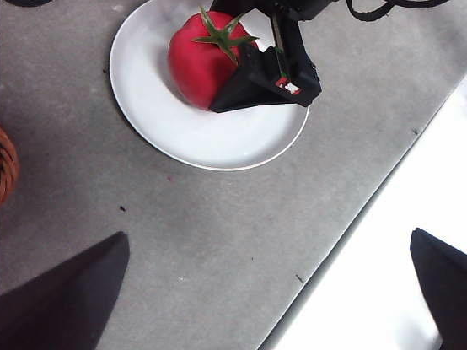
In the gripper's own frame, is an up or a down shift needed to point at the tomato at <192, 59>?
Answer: Up.
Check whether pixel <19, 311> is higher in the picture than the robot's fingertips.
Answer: No.
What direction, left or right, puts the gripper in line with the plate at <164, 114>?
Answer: left
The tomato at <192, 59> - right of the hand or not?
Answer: No.
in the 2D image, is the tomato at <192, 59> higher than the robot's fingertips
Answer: Yes.
